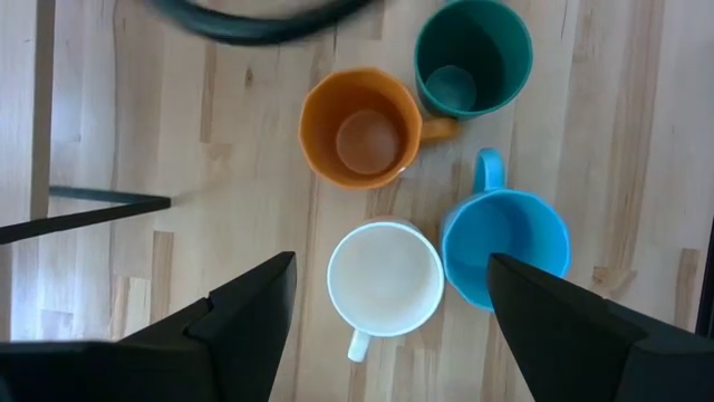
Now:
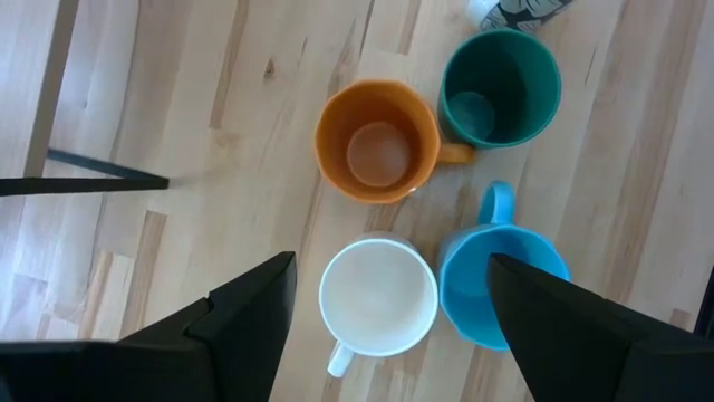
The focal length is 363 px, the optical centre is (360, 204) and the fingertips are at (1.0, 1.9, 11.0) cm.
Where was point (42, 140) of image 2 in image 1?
[42, 183]
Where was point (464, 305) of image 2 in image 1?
[469, 274]
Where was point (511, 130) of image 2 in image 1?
[493, 96]
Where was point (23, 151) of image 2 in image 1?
[26, 196]
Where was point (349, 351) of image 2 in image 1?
[366, 335]
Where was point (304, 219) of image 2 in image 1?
[305, 216]
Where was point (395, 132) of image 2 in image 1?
[380, 117]
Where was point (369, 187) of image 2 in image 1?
[363, 174]
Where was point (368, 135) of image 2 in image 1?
[354, 125]
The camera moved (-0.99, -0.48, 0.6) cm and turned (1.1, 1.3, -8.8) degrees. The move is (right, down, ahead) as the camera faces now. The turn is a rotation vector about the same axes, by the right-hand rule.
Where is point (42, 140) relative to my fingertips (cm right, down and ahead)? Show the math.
Same point in image 1: (42, 183)
Lens distortion: small
With the camera's turn undone = (42, 183) rotated by (-1.1, -1.3, 8.8) degrees = (35, 140)
Shift in x = 35 − 42 = -7 px, too small to triangulate
Depth by eye ≈ 22.3 cm
Right of the camera ≈ -19.8 cm
Down from the camera ≈ -4.0 cm
From the fingertips = (right, down, depth) − fingertips = (-19.8, -4.0, 22.3) − (1.0, 1.9, 11.0) = (-20.8, -5.9, 11.3) cm
Would closing now pinch that exact spot? no
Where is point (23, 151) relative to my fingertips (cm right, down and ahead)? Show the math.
Same point in image 1: (26, 196)
Lens distortion: small
With the camera's turn undone = (26, 196) rotated by (-1.1, -1.3, 8.8) degrees = (16, 150)
Shift in x = 16 − 23 = -7 px, too small to triangulate
Depth by eye ≈ 21.6 cm
Right of the camera ≈ -20.3 cm
Down from the camera ≈ -3.2 cm
From the fingertips = (right, down, depth) − fingertips = (-20.3, -3.2, 21.6) − (1.0, 1.9, 11.0) = (-21.3, -5.1, 10.6) cm
Would closing now pinch that exact spot? no
